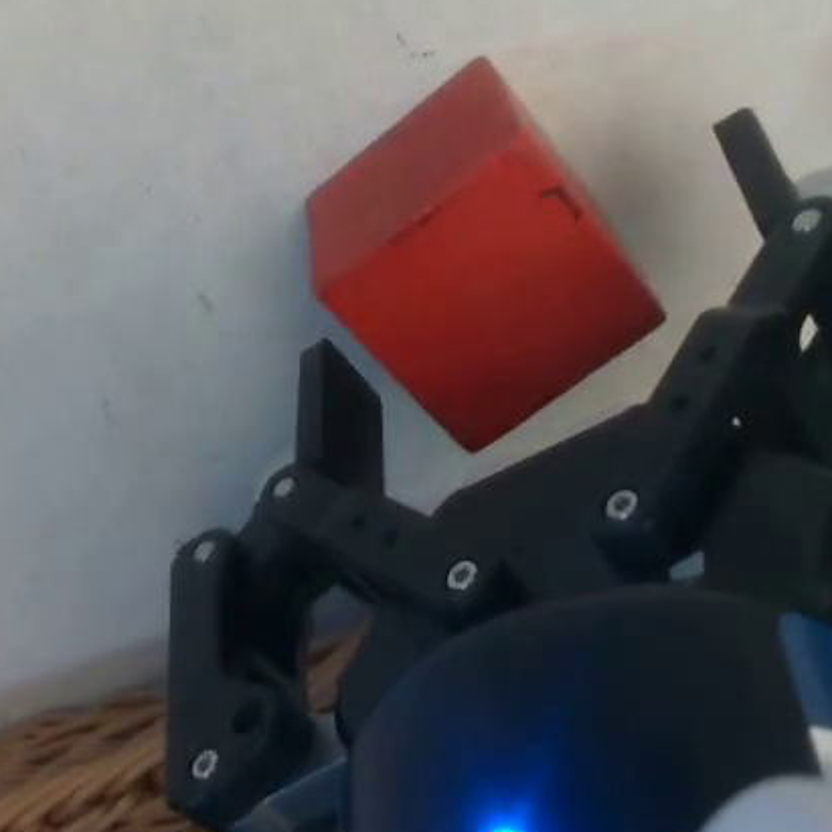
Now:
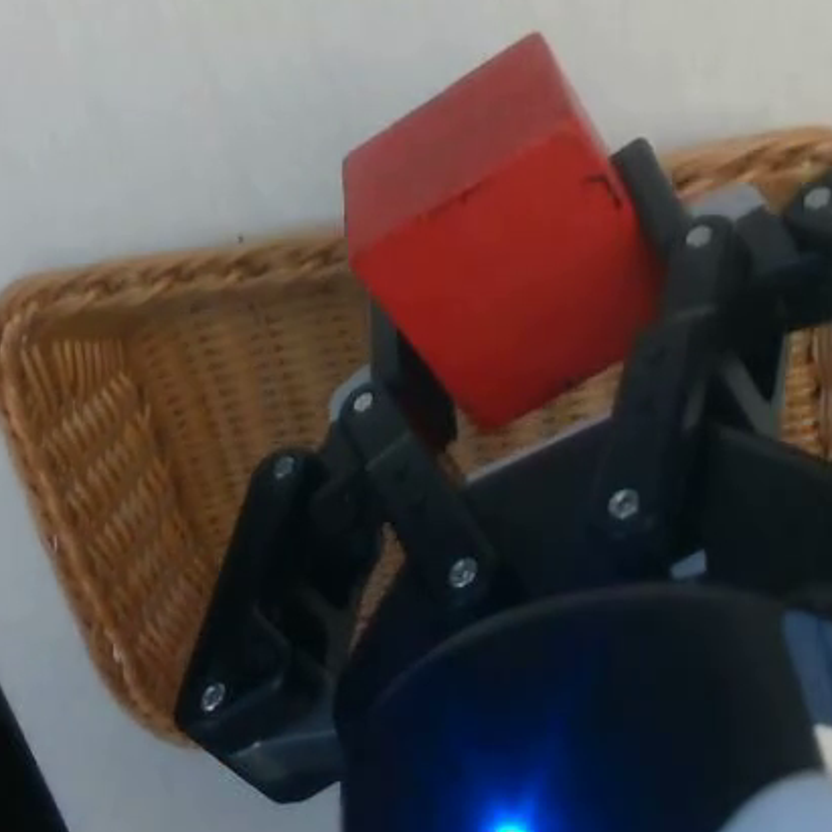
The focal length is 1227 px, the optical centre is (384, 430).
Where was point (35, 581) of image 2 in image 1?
out of view
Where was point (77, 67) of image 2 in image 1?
out of view
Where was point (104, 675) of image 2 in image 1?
out of view
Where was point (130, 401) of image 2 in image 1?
out of view
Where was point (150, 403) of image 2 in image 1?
out of view
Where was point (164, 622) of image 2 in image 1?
out of view
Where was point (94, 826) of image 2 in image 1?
out of view
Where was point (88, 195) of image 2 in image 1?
out of view
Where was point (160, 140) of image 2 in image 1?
out of view
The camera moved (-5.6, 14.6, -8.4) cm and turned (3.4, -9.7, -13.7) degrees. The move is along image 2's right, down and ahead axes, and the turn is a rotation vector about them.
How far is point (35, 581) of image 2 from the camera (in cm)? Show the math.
Match in image 1: out of view, so can't triangulate
Depth: about 53.3 cm
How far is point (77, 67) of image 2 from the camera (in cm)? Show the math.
Match in image 1: out of view, so can't triangulate
Depth: about 42.2 cm
